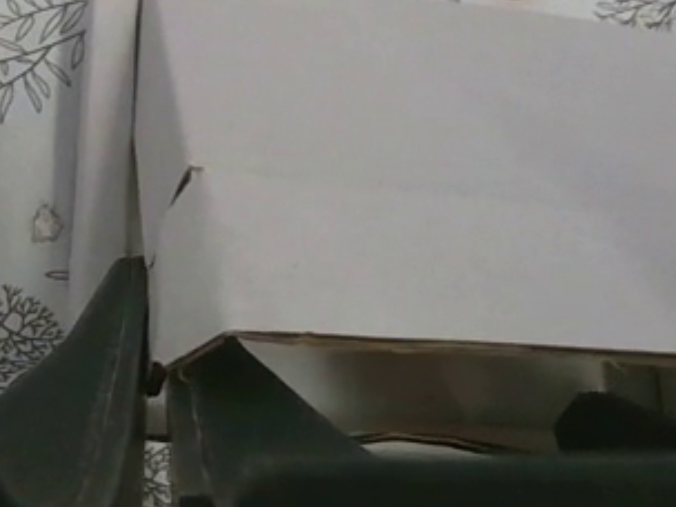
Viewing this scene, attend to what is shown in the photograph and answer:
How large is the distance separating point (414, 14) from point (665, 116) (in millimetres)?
49

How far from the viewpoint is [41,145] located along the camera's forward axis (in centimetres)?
18.4

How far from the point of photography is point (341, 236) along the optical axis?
0.11m

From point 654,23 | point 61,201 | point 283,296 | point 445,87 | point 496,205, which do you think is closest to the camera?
point 283,296

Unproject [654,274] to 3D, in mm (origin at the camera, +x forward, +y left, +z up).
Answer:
(127, -38, -2)

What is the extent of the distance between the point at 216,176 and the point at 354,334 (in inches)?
1.15

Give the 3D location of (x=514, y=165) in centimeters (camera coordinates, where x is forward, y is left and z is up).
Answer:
(14.3, -2.5, 1.3)

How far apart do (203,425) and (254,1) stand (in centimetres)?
10.5

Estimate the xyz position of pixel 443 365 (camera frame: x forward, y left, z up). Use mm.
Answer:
(188, -19, -21)

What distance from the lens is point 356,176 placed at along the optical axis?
0.416 ft

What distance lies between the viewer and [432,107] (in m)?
0.15

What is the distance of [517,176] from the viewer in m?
0.14

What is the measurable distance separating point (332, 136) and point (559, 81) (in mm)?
63

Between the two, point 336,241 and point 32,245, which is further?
point 32,245

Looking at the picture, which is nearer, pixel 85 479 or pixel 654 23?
pixel 85 479

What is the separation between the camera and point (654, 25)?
247mm

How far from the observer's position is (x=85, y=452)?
81 mm

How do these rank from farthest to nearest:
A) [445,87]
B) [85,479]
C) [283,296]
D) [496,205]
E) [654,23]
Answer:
[654,23] > [445,87] > [496,205] > [283,296] > [85,479]

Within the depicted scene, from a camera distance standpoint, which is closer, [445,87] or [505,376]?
[445,87]

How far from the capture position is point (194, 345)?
0.328 feet

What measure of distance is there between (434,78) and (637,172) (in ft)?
0.11

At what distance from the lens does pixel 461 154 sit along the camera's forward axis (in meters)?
0.14
